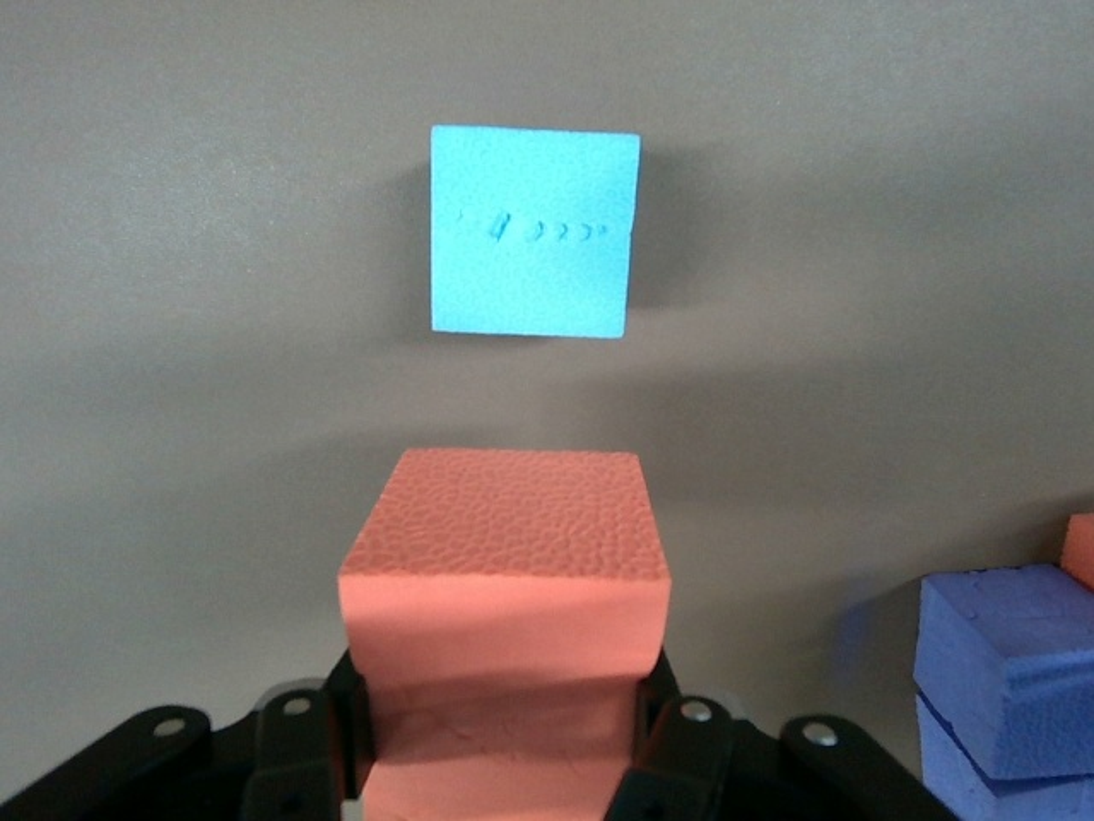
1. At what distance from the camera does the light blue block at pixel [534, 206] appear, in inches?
I'd say 7.6 in.
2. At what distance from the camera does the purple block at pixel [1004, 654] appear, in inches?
I'd say 9.7 in.
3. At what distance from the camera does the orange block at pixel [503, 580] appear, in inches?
I'd say 4.5 in.
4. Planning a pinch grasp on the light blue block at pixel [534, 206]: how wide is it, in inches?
It's about 2.3 in across.
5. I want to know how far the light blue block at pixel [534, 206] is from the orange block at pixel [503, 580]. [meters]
Roughly 0.119 m.
